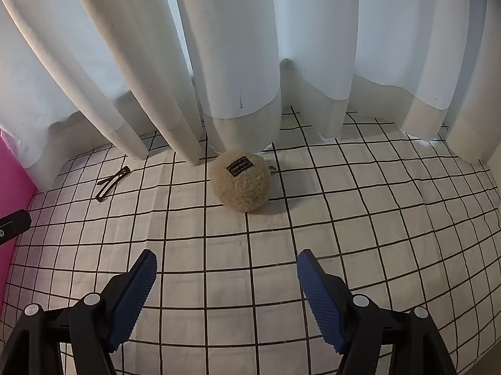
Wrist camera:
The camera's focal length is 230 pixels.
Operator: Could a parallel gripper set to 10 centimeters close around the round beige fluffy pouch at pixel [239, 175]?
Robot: Yes
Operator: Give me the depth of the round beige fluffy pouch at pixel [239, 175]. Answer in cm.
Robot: 23.6 centimeters
